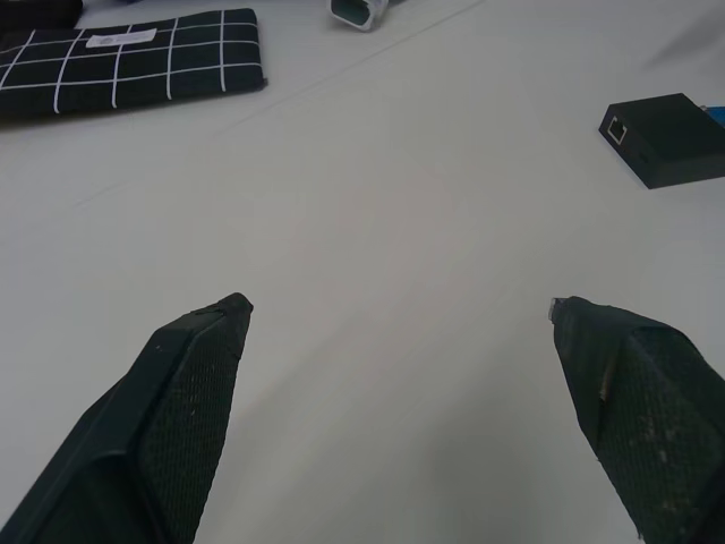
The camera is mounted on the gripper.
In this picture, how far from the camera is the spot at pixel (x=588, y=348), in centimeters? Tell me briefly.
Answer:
8 cm from the camera.
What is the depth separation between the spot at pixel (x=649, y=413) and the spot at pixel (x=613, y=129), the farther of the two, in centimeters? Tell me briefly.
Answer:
by 21 cm
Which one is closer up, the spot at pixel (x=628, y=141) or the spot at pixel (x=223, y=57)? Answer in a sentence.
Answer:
The spot at pixel (x=628, y=141) is the nearer one.
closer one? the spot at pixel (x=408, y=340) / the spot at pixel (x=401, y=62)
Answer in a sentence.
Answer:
The closer one is the spot at pixel (x=408, y=340).
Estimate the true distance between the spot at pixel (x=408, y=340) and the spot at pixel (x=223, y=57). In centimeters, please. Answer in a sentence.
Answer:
It's about 29 cm.
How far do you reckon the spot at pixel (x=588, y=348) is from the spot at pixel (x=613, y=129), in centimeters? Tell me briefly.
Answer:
approx 24 cm
